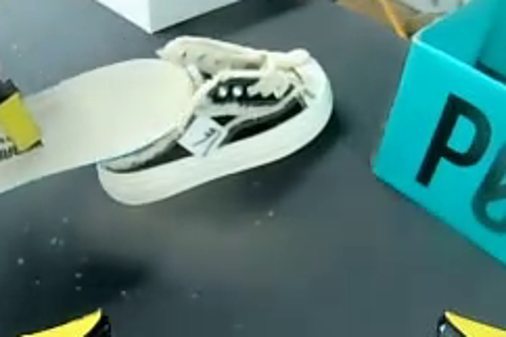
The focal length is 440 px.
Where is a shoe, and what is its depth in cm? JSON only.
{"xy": [260, 101], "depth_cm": 41.2}
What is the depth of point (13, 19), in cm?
63.4
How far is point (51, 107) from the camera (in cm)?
30.9
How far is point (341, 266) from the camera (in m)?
0.361
